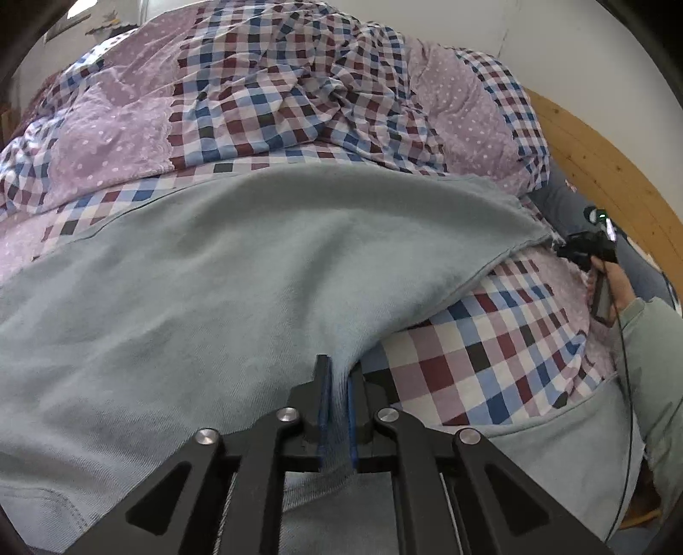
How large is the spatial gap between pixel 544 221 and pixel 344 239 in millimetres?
667

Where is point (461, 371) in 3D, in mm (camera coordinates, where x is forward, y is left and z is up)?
(169, -90, -54)

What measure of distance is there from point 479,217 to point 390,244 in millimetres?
182

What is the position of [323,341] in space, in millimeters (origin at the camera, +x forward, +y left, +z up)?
(132, 6, -23)

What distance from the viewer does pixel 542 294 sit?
0.928 ft

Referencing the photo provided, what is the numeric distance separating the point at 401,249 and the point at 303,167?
114mm

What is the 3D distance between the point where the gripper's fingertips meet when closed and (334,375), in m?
0.014

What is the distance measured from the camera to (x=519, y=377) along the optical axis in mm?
181

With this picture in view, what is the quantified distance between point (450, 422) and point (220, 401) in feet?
0.430

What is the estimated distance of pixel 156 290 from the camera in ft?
0.466

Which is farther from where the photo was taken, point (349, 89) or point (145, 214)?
point (349, 89)

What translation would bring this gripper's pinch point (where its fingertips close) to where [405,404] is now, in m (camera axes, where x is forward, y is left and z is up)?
(0.010, -0.041, -0.028)

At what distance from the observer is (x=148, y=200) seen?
17.7 cm

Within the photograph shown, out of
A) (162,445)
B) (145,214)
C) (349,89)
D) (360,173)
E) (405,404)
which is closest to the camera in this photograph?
(162,445)

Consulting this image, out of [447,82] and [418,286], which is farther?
[447,82]

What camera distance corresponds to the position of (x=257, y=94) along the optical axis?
308 millimetres

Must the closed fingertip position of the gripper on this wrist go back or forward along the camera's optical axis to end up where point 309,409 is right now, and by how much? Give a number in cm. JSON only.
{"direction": "back", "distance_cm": 4.7}

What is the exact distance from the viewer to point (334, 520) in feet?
0.273

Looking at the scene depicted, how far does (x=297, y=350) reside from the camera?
4.89 inches

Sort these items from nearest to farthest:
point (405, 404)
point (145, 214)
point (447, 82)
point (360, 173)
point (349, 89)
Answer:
1. point (405, 404)
2. point (145, 214)
3. point (360, 173)
4. point (349, 89)
5. point (447, 82)

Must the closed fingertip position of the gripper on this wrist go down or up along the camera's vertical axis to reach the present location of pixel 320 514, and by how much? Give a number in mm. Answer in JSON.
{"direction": "down", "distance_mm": 58}

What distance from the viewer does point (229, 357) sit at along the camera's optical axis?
118 millimetres

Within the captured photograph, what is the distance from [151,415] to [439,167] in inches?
22.22

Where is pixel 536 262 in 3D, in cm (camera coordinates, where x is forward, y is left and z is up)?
(33.3, -32.4, 5.5)

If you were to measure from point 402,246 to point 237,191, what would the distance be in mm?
148

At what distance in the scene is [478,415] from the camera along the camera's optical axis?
0.147 metres

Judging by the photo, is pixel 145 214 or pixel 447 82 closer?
pixel 145 214
